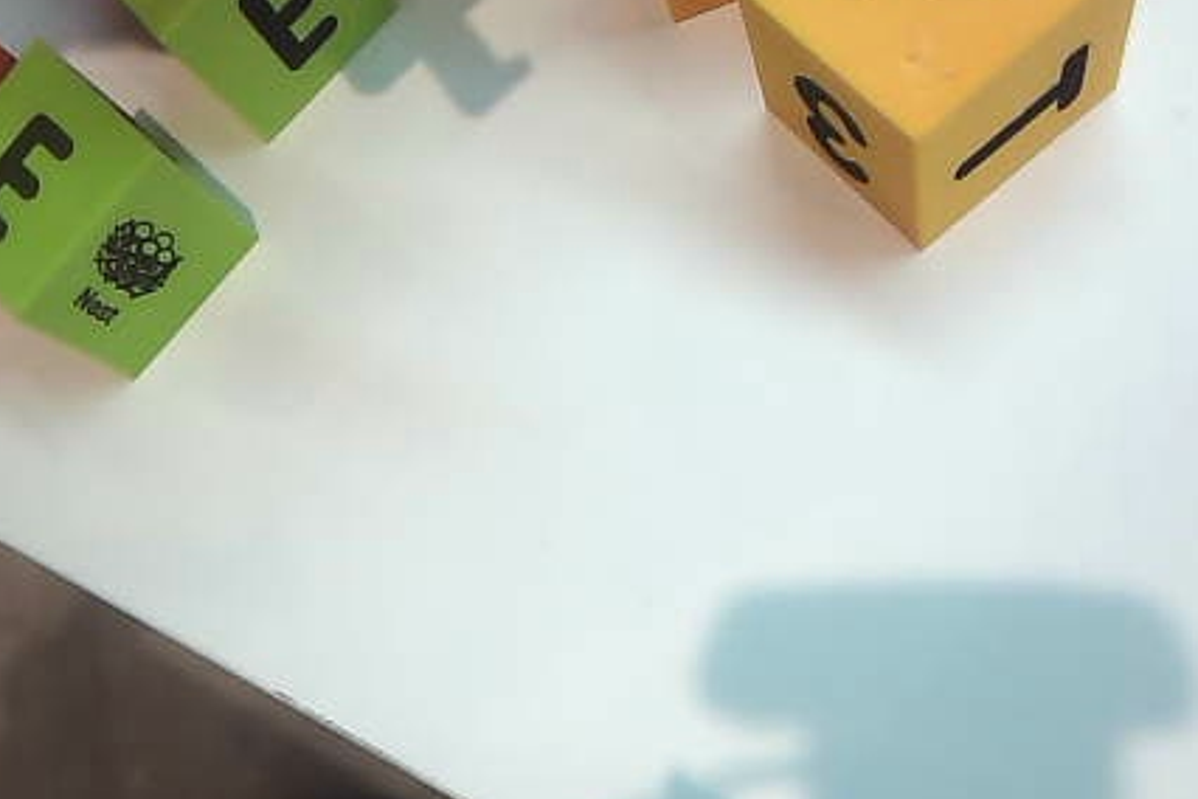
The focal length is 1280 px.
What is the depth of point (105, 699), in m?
1.262
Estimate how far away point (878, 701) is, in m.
0.257
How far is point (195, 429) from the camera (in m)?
0.331
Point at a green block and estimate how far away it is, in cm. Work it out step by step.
Position in the image: (97, 229)
Edges: (9, 305), (151, 134)
Size in pixels = sqrt((151 - 9)^2 + (305 - 134)^2) = 222 px
True size: about 5.2 cm
Depth = focal length * true size / size in pixels = 1280 * 5.2 / 222 = 30.0 cm
